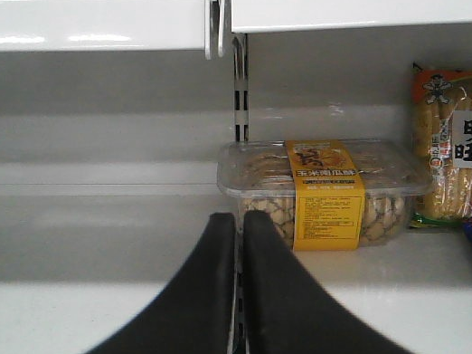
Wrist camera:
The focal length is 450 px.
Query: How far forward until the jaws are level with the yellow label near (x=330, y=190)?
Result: 31.6 cm ahead.
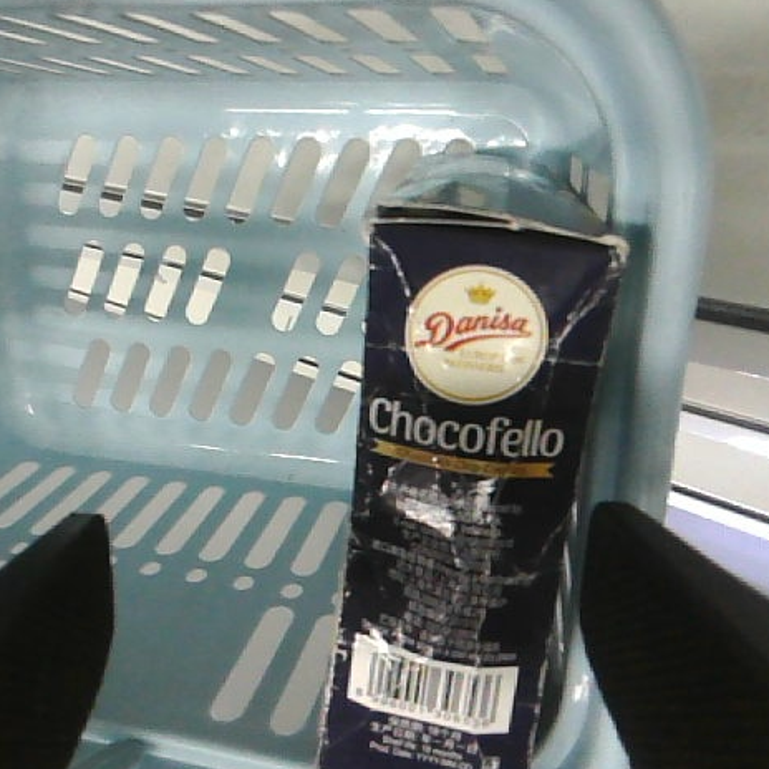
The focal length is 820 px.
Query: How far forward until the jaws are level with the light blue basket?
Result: 22.0 cm ahead.
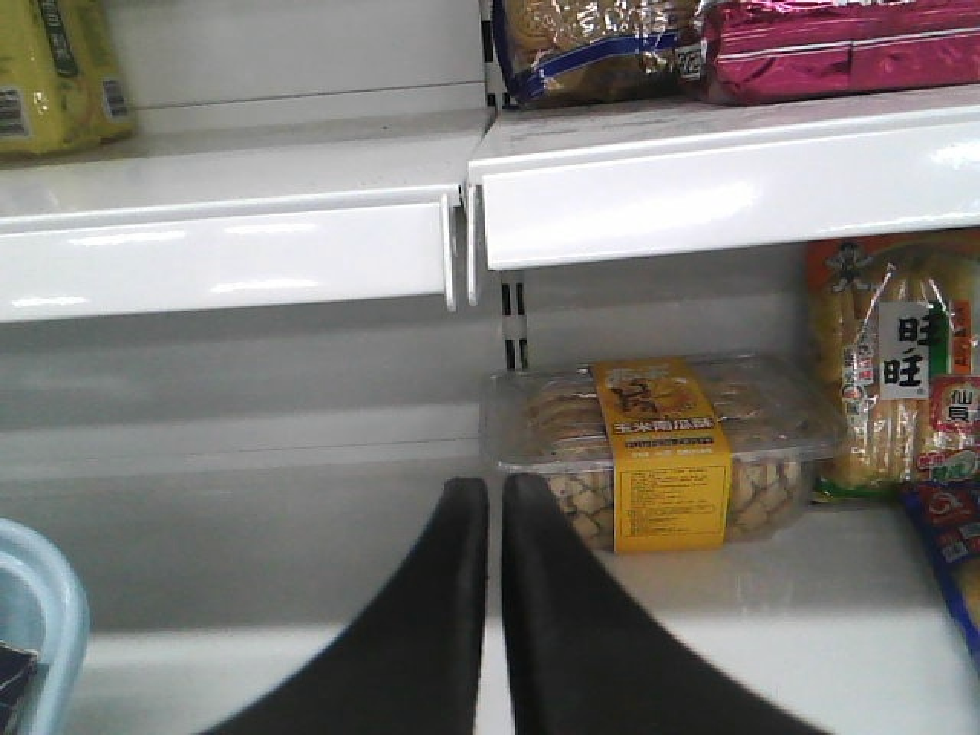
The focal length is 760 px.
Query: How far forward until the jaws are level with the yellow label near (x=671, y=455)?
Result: 31.3 cm ahead.
